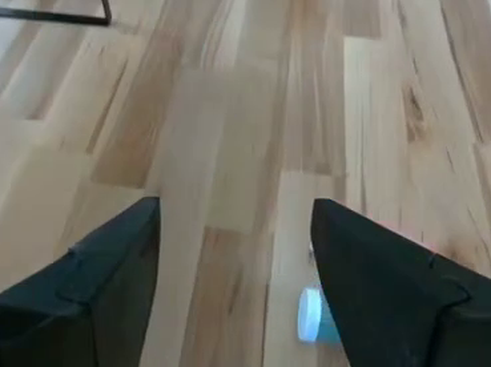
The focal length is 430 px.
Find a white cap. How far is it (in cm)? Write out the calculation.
Pixel: (310, 309)
Opposite edges: (307, 342), (312, 288)
Apparent size = sqrt((312 - 307)^2 + (342 - 288)^2) = 54 px
Real size ≈ 2.8 cm
Depth = focal length * real size / apparent size = 430 * 2.8 / 54 = 22.3 cm
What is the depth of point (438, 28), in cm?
37.0
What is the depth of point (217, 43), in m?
0.365
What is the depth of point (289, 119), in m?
0.317
